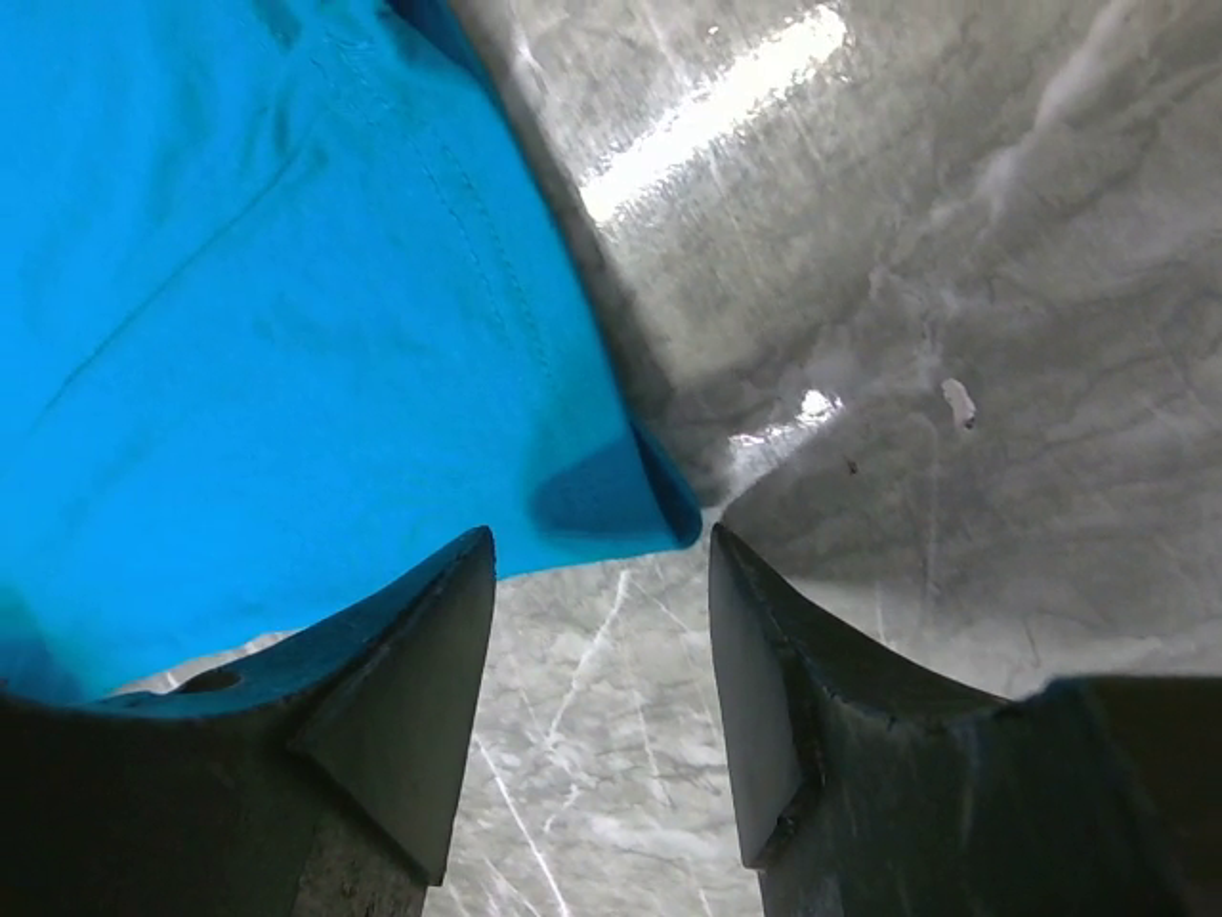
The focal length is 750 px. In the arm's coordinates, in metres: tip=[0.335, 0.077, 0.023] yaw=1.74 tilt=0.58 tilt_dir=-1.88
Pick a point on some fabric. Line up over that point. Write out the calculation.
Fabric: at (302, 354)
Where the gripper would land: (622, 522)
Error right in the picture ≈ -0.087 m
Error up in the picture ≈ 0.017 m
Picture right, in the arm's axes = (cos(yaw), sin(yaw)) = (cos(1.74), sin(1.74)) = (-0.168, 0.986)
Picture up, in the arm's axes = (-sin(yaw), cos(yaw)) = (-0.986, -0.168)
Move = error right × picture right + error up × picture up = -0.087 × (-0.168, 0.986) + 0.017 × (-0.986, -0.168) = (-0.002, -0.089) m
New position = tip + move = (0.335, 0.077) + (-0.002, -0.089) = (0.333, -0.012) m
Length of the move = √((-0.002)² + (-0.089)²) = 0.089 m
Already lined up (within 0.02 m)? 0.089 ≥ 0.02, so no
